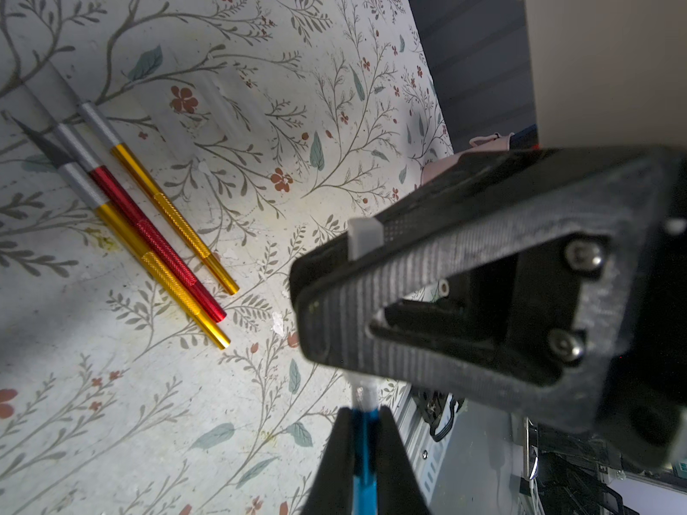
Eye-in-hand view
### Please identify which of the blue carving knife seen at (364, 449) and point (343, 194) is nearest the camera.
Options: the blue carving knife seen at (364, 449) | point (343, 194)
the blue carving knife seen at (364, 449)

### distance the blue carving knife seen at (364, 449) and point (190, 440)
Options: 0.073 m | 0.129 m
0.129 m

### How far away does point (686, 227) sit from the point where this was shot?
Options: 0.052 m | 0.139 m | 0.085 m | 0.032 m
0.052 m

